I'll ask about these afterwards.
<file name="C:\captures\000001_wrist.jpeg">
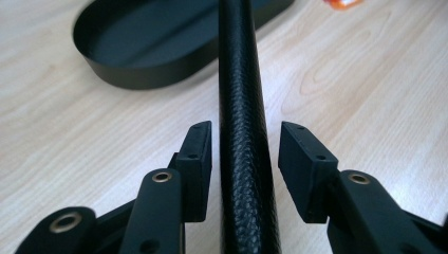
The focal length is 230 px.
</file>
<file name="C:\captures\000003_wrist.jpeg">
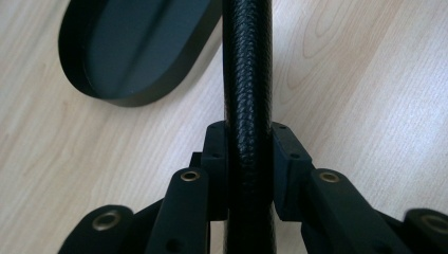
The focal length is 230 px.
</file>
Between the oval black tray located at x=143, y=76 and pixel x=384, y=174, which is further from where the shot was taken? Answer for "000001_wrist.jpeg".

the oval black tray located at x=143, y=76

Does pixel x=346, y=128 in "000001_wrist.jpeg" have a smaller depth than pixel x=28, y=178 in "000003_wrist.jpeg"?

yes

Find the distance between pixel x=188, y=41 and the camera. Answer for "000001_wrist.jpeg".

~26.3 centimetres

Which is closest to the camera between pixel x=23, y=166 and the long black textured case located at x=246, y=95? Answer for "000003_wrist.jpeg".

the long black textured case located at x=246, y=95

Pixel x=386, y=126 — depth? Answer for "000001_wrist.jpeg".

~19.5 centimetres

